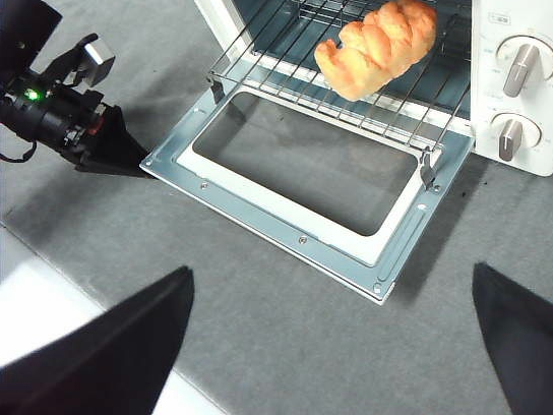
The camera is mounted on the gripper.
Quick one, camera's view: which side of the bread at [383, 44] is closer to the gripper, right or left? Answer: Left
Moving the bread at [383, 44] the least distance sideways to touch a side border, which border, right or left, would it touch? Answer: Right
